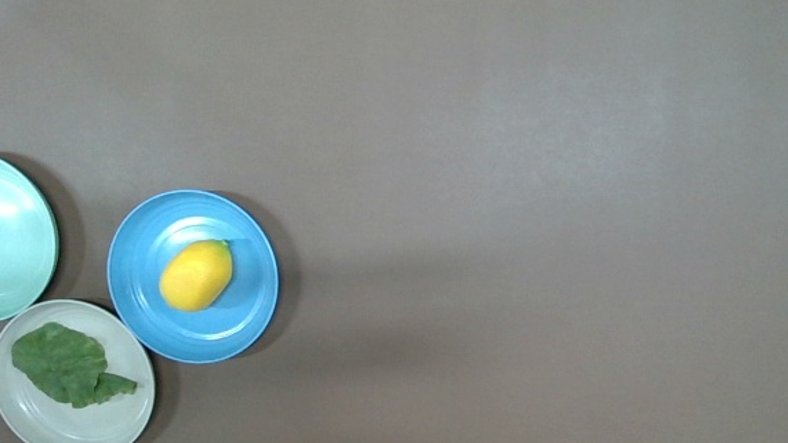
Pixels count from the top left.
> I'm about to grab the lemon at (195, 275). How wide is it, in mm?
58
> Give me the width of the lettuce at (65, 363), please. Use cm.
12
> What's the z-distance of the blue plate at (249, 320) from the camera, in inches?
24
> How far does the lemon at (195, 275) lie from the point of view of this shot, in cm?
56
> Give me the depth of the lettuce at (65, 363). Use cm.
63
